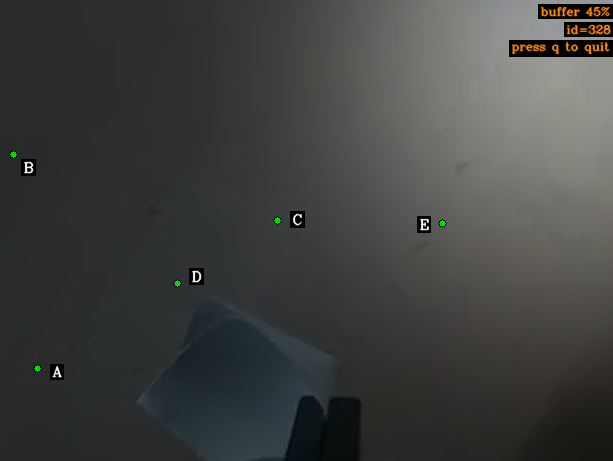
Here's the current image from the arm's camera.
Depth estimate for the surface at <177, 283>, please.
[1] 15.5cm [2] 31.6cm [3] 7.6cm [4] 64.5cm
2
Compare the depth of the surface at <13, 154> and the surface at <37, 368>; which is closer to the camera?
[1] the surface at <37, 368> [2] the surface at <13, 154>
1
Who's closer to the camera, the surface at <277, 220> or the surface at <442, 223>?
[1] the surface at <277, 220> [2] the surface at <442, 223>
2
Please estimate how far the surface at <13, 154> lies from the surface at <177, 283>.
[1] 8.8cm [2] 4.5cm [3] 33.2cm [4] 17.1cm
4
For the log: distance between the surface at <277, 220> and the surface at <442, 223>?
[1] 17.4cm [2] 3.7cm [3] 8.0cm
3
